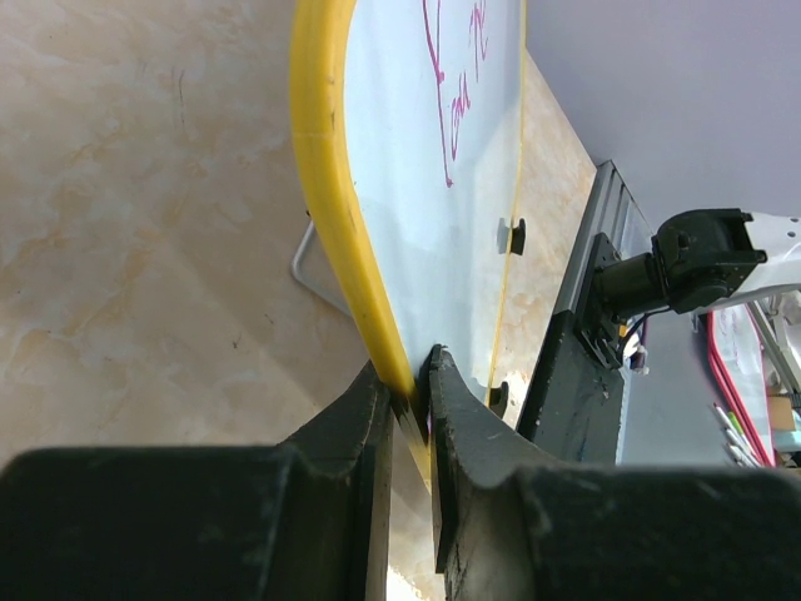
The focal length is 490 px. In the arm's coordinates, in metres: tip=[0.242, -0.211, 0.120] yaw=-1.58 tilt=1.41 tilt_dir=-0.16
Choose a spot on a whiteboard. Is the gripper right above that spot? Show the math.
Whiteboard: pixel (432, 65)
Spot straight below the gripper: (249, 424)
Gap right in the picture: about -0.039 m (as if seen from straight overhead; perspective puts the point's pixel right of the landing spot)
Gap up in the picture: about 0.052 m
Picture right, in the arm's axes = (cos(yaw), sin(yaw)) = (cos(-1.58), sin(-1.58)) = (-0.009, -1.000)
Picture up, in the arm's axes = (-sin(yaw), cos(yaw)) = (1.000, -0.009)
Move = gap right * picture right + gap up * picture up = -0.039 * (-0.009, -1.000) + 0.052 * (1.000, -0.009) = (0.052, 0.039) m
Target = tip + move = (0.242, -0.211) + (0.052, 0.039) = (0.294, -0.172) m
Distance to move = sqrt(0.052^2 + 0.039^2) = 0.065 m
Lined up (within 0.02 m)? 0.065 >= 0.02, so no
